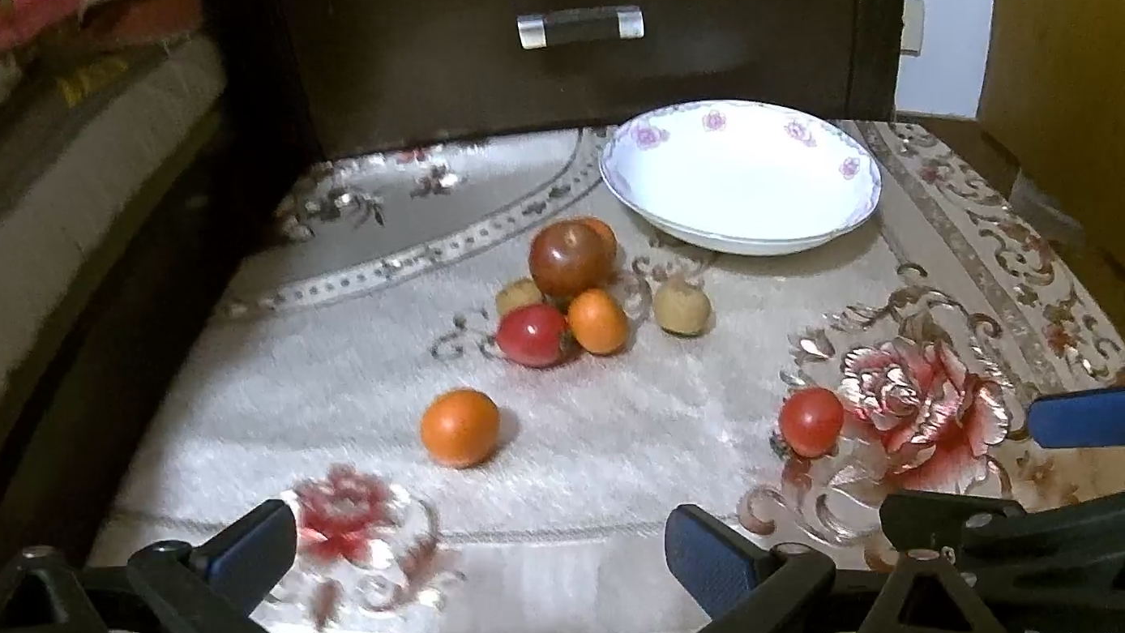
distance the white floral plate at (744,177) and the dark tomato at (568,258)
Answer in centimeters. Around 17.3 cm, point to point.
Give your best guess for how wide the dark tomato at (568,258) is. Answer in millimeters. Just about 41 mm.
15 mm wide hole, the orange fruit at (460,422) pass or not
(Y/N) N.
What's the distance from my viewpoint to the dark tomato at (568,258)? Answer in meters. It's about 0.281 m away.
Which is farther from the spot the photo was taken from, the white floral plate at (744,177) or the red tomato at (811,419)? The farther one is the white floral plate.
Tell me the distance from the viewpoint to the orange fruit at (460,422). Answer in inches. That's 9.5 in.
